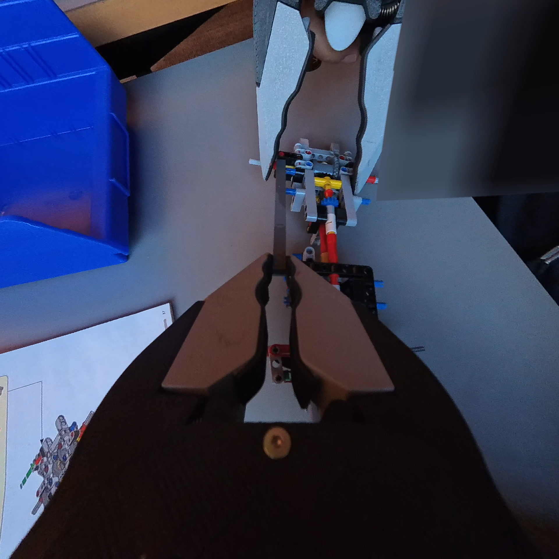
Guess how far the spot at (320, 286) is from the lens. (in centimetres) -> 10.4 centimetres
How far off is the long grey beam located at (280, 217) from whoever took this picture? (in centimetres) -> 16.2 centimetres
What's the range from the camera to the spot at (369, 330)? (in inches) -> 3.2 inches
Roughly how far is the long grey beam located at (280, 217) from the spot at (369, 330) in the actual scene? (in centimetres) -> 10.5 centimetres
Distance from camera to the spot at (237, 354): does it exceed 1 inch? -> yes
